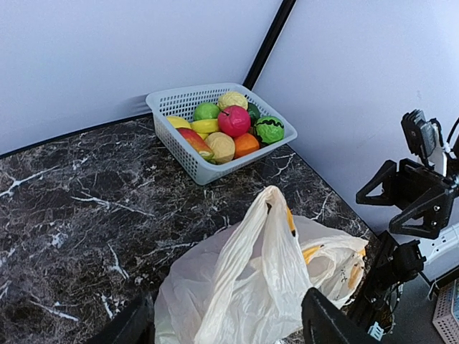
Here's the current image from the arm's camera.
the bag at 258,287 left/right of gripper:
right
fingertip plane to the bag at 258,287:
7 cm
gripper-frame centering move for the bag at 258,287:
right 3 cm, then down 8 cm
